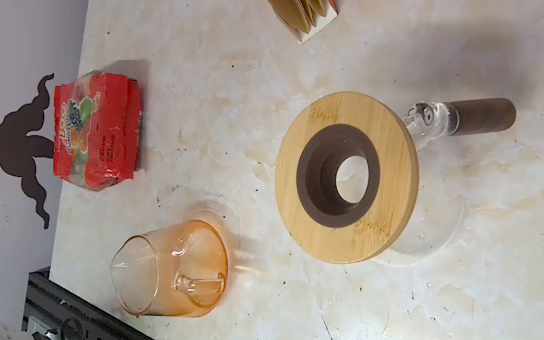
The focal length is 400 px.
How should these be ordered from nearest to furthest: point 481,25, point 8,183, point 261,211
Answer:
point 481,25 → point 261,211 → point 8,183

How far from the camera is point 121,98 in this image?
58.2 cm

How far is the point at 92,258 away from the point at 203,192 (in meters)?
0.256

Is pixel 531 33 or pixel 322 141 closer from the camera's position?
pixel 322 141

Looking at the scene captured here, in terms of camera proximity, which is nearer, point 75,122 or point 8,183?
point 75,122

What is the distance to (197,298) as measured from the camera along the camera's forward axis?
0.426 m

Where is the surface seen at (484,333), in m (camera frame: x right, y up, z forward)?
(0.165, -0.119, 0.285)

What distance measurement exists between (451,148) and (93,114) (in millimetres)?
478

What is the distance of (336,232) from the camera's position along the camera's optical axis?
0.242 meters

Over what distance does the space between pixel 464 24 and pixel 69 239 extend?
25.86 inches

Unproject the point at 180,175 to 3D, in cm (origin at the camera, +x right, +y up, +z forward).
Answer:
(-11.2, -0.7, 54.2)

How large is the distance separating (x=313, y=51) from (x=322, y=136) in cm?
19.0

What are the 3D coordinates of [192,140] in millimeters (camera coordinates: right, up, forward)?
(-96, 35, 533)

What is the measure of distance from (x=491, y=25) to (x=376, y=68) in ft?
0.345

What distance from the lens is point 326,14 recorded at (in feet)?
1.340

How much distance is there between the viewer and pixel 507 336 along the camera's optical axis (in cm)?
27.4

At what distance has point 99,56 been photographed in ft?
2.288

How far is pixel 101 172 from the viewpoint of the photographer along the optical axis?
1.884 feet

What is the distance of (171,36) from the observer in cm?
58.0

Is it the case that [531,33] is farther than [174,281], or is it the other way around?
[174,281]

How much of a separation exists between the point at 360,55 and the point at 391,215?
0.680 ft

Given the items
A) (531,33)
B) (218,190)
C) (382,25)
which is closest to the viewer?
(531,33)

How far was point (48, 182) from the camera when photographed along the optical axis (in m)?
0.795
